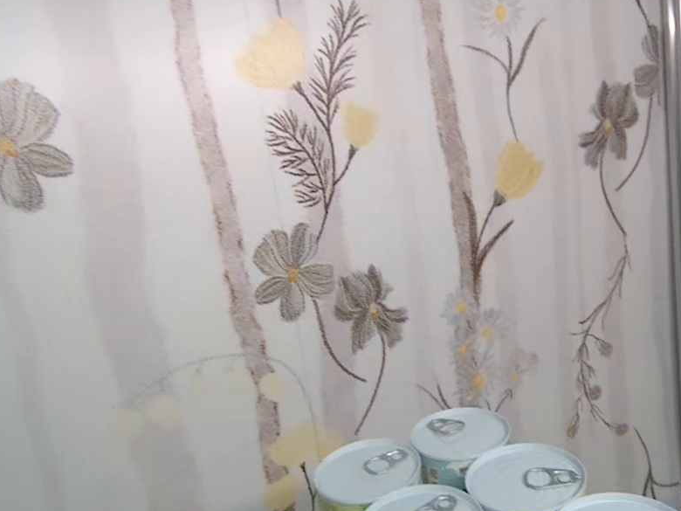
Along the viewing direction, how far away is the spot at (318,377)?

approx. 69.2 centimeters

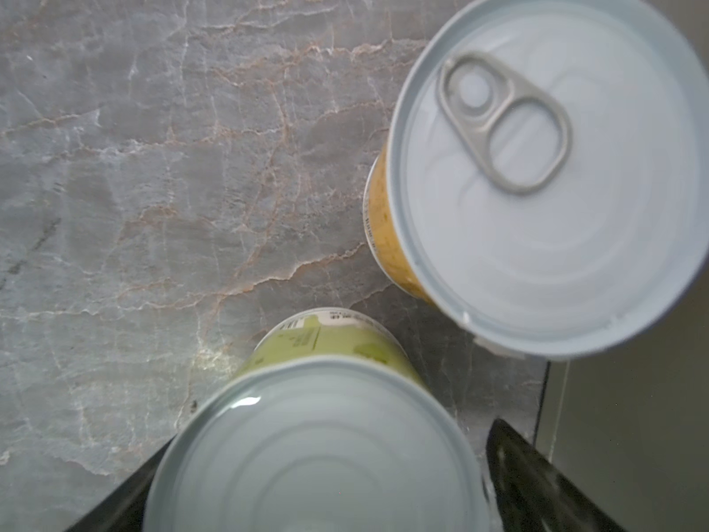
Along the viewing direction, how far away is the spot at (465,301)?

approx. 6.6 centimeters

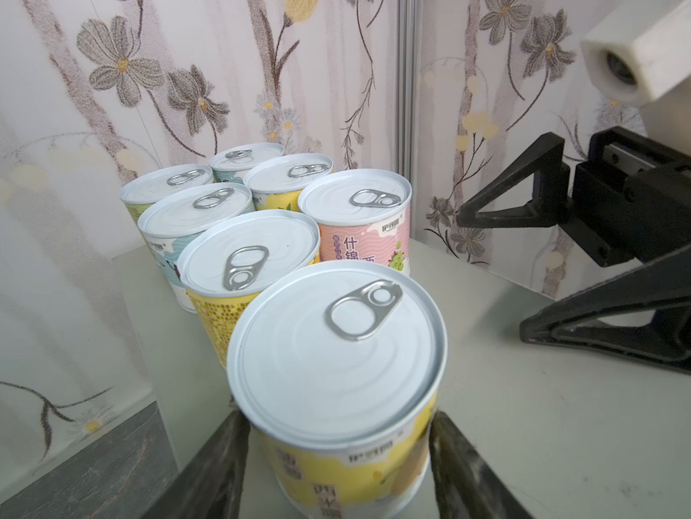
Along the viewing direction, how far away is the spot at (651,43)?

approx. 10.9 centimeters

